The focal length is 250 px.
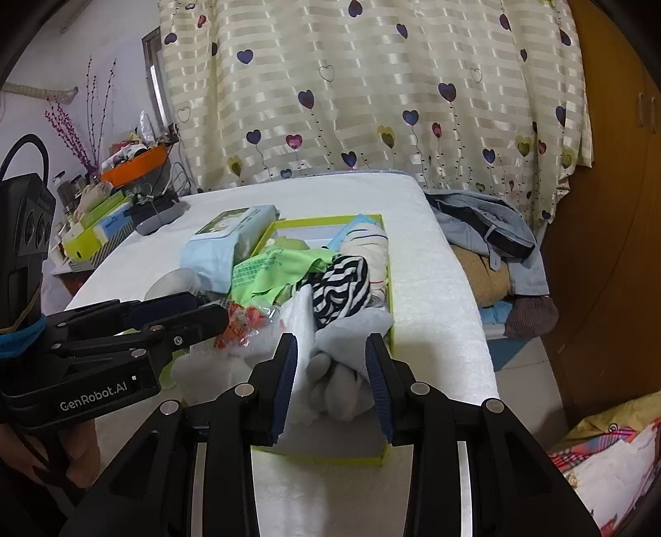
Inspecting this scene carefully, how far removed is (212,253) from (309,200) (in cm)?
25.3

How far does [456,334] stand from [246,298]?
193 millimetres

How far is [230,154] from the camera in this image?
26.93 inches

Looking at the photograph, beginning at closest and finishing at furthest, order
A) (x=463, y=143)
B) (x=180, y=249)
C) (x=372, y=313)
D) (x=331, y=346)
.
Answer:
1. (x=331, y=346)
2. (x=372, y=313)
3. (x=180, y=249)
4. (x=463, y=143)

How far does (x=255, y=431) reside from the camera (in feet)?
0.21

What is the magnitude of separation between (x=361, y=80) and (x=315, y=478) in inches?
31.79

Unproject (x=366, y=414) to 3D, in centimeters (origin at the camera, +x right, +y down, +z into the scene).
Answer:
(2.8, 10.0, 16.4)

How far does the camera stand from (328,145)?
70.2cm

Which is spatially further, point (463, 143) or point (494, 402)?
point (463, 143)

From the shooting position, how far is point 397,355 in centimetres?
20.0

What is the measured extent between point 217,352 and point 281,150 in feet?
2.28

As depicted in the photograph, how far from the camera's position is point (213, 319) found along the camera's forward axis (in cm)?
13.5

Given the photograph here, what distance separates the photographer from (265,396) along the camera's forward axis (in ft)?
0.25

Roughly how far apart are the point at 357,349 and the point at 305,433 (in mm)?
79

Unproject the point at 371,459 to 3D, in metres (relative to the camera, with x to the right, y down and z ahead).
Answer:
(0.024, 0.103, 0.115)

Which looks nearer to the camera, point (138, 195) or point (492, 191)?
point (138, 195)

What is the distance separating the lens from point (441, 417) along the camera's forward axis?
62mm

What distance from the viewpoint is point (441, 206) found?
62.3 cm

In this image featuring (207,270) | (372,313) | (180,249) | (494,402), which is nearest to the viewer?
(494,402)

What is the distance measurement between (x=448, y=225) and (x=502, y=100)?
18.23 inches

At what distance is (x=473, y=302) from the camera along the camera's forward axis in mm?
227

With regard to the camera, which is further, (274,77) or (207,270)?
(274,77)

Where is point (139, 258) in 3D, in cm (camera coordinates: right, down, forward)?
(-39.8, -3.8, 42.7)
